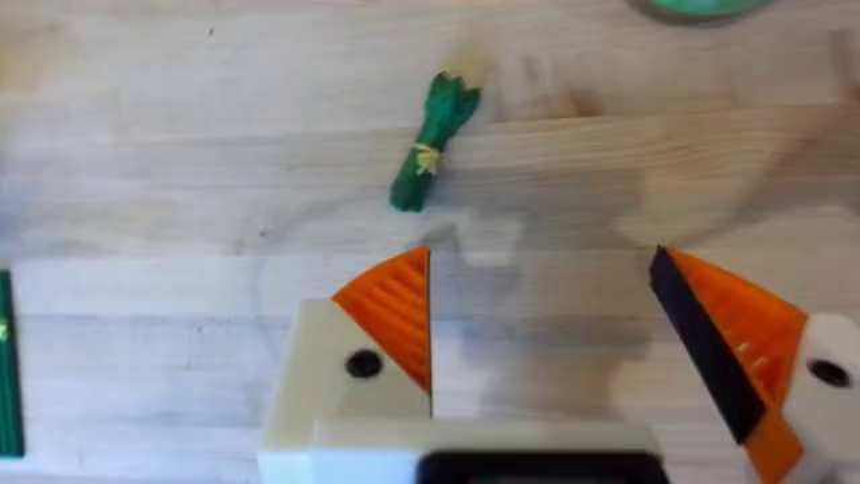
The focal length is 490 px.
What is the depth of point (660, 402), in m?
0.34
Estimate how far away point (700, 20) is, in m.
0.33
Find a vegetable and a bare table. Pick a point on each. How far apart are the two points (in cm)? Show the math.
Vegetable: at (433, 143), depth: about 33.1 cm
Bare table: at (163, 160), depth: about 37.6 cm
Difference in the image plane: about 20.7 cm
Depth difference = 37.6 - 33.1 = 4.5 cm
Total distance = sqrt(difference in the image plane^2 + depth difference^2) = sqrt(20.7^2 + 4.5^2) = 21.2 cm
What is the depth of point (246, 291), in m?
0.37
